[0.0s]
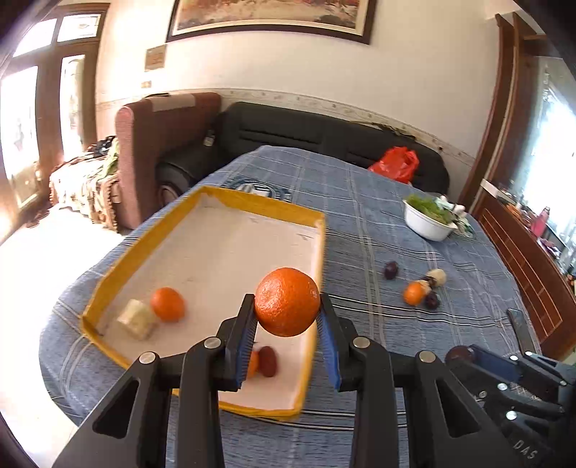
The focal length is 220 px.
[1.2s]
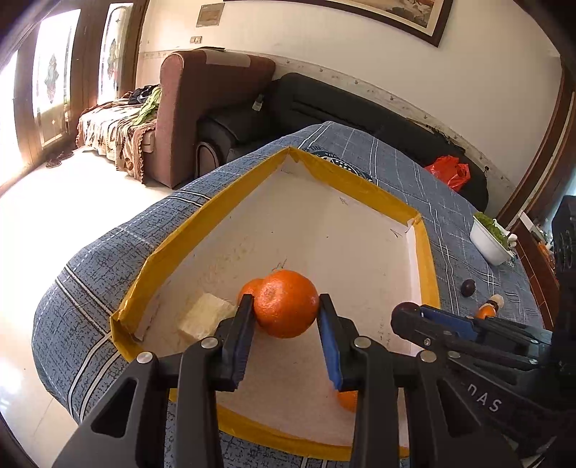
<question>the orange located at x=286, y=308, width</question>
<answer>Approximately 3.2 cm</answer>
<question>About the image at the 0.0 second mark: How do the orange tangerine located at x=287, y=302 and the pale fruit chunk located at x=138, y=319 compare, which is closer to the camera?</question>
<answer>The orange tangerine</answer>
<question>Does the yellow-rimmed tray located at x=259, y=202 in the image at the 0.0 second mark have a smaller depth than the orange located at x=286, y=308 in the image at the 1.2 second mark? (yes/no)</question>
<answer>No</answer>
